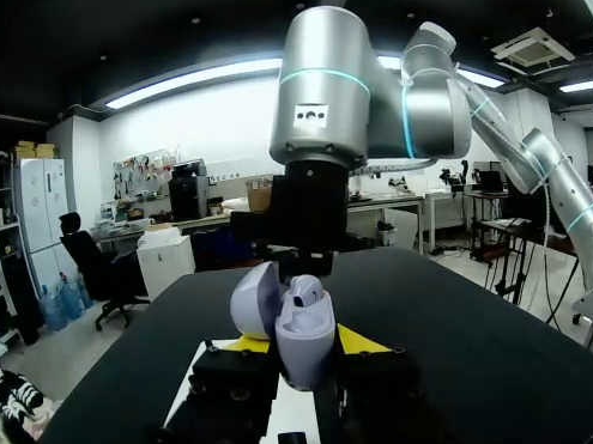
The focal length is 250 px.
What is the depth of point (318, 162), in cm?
21.2
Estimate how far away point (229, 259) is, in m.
2.81
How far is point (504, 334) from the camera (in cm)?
25.8
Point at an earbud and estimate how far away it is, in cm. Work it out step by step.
Location: (307, 290)
Edge pixels: (292, 296), (320, 282)
Apparent span = √((320 - 292)² + (296 - 282)²) = 31 px
True span ≈ 1.4 cm
Depth = focal length · true span / apparent span = 250 · 1.4 / 31 = 11.3 cm
